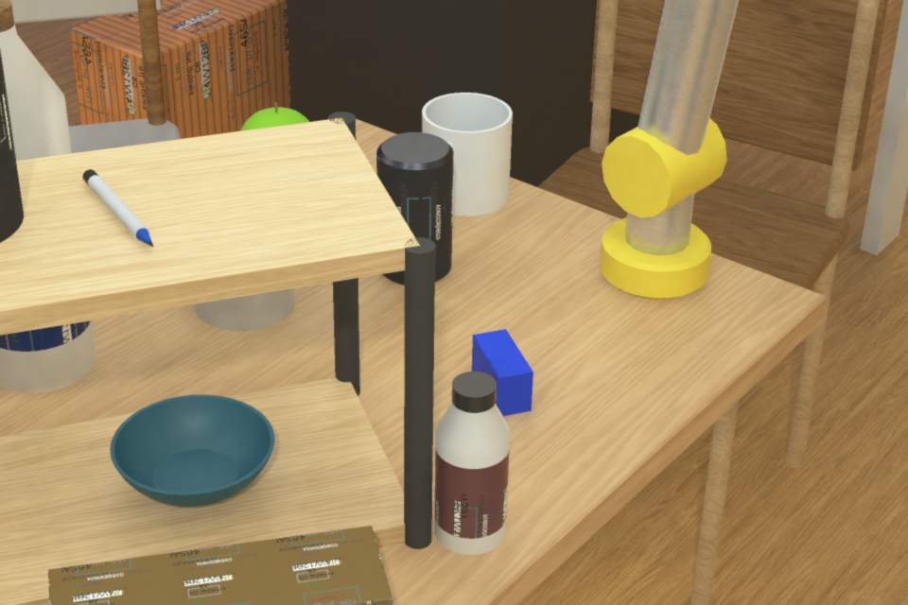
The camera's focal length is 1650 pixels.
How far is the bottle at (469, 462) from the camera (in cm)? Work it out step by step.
Physical size ≈ 5.0 cm
Opposite edges: (435, 462), (508, 463)
Size in the image = √((508 - 435)² + (463 - 462)²) = 73 px
Distance from the camera = focal length × physical size / size in the image = 1650 × 5.0 / 73 = 113.0 cm
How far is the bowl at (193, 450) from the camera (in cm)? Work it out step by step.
Physical size ≈ 11.4 cm
Opposite edges: (110, 450), (271, 450)
Size in the image = 271 - 110 = 161 px
Distance from the camera = focal length × physical size / size in the image = 1650 × 11.4 / 161 = 116.8 cm
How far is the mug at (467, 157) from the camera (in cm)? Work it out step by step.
Physical size ≈ 12.2 cm
Opposite edges: (467, 93), (467, 216)
Size in the image = 216 - 93 = 123 px
Distance from the camera = focal length × physical size / size in the image = 1650 × 12.2 / 123 = 163.7 cm
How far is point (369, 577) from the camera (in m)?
1.03
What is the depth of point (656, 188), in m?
1.39
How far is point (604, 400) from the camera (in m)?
1.32
